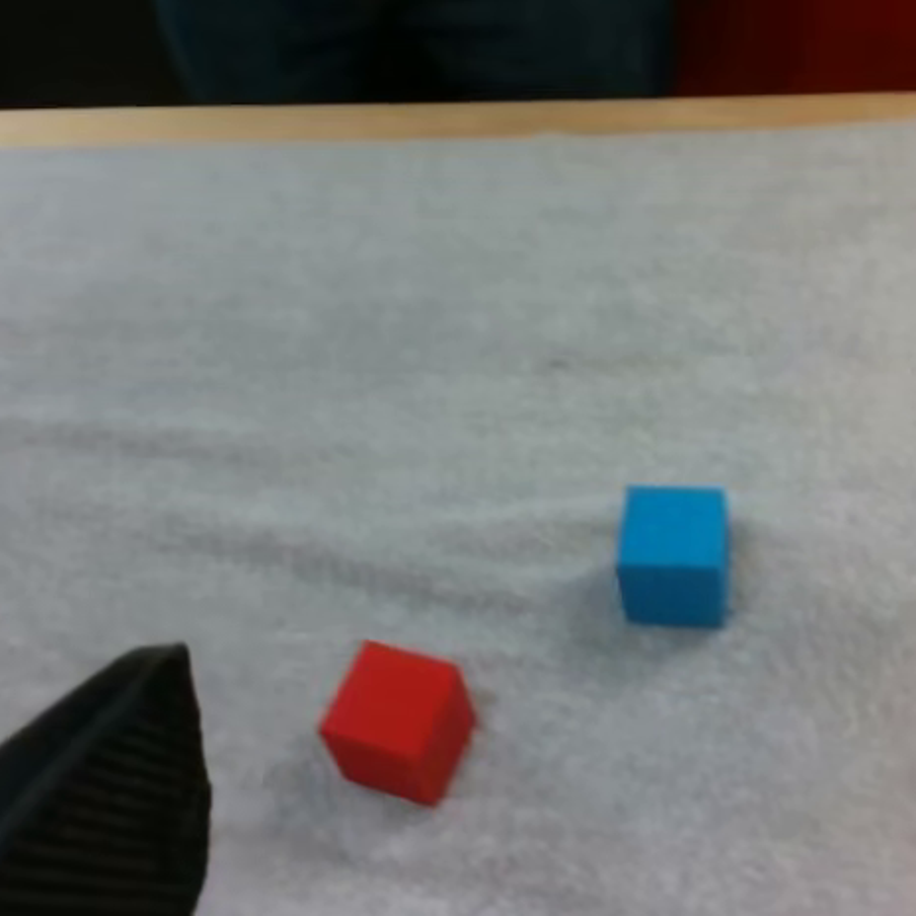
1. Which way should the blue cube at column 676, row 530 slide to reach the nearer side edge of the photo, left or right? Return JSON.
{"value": "right"}
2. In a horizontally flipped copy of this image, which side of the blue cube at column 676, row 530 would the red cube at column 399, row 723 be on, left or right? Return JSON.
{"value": "right"}
